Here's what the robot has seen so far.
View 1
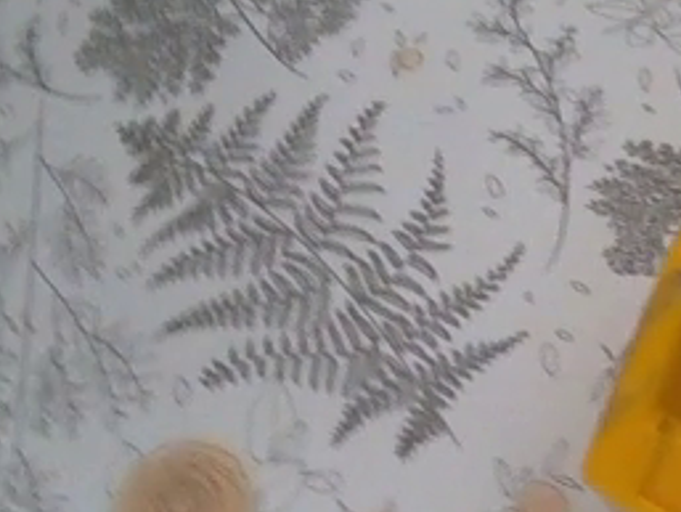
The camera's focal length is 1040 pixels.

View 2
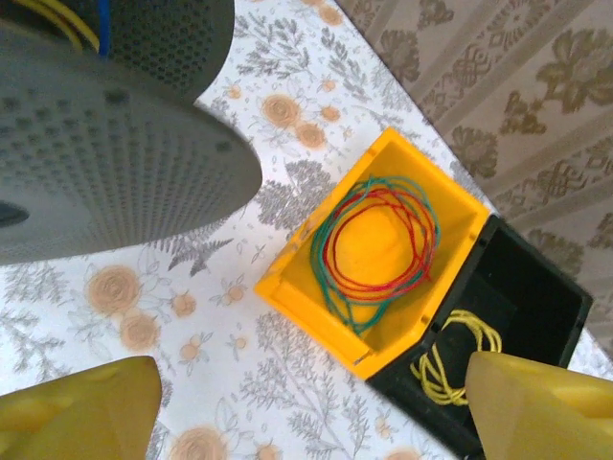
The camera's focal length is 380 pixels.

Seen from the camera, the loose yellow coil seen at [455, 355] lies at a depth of 36 centimeters.
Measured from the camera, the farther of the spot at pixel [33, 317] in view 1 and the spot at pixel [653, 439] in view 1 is the spot at pixel [33, 317] in view 1.
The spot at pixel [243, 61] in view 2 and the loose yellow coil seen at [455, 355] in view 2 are 38 centimeters apart.
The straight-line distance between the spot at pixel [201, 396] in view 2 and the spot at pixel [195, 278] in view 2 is 10 centimeters.
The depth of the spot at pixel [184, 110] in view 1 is 36 centimeters.
